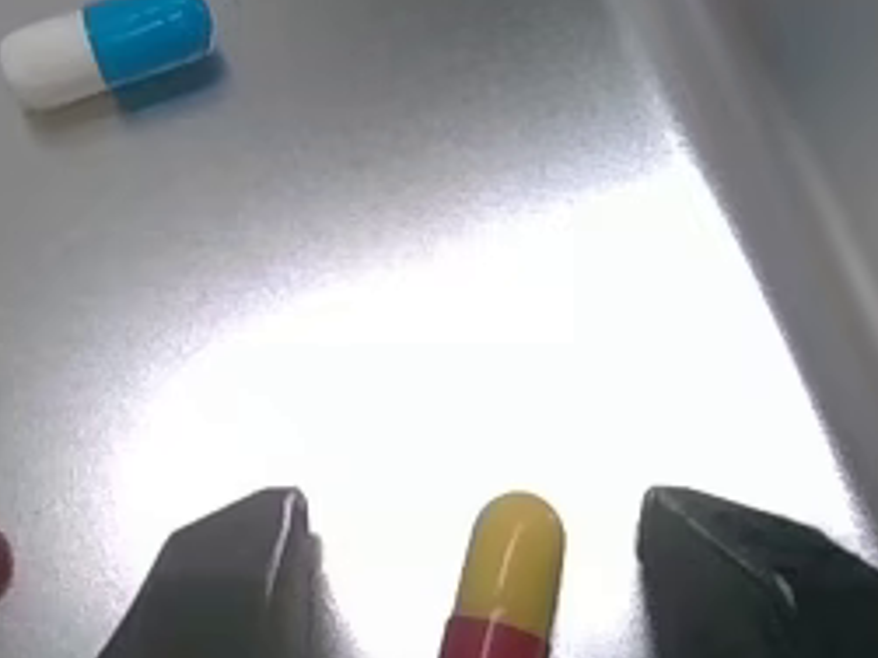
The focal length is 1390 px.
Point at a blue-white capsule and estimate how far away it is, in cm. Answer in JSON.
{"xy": [120, 40], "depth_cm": 11.6}
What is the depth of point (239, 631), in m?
0.079
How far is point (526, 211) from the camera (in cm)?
11.2
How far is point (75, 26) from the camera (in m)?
0.117
